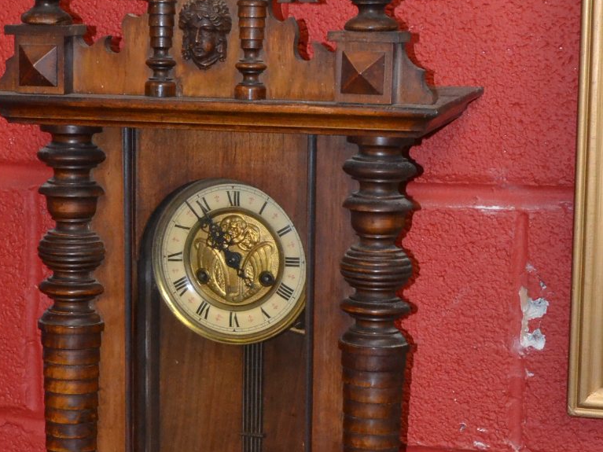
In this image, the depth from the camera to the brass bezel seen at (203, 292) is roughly 80.6 in.
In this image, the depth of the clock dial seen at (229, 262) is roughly 80.1 in.
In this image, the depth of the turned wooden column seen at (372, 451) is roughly 78.4 in.
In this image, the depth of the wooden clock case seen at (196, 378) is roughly 82.0 in.
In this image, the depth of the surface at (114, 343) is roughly 81.5 in.
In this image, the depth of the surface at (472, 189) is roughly 84.4 in.
